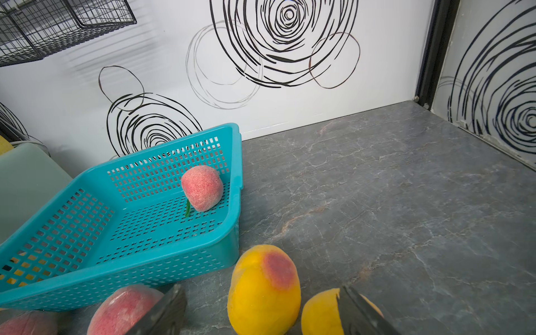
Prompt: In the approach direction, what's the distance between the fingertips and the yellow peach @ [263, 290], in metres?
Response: 0.039 m

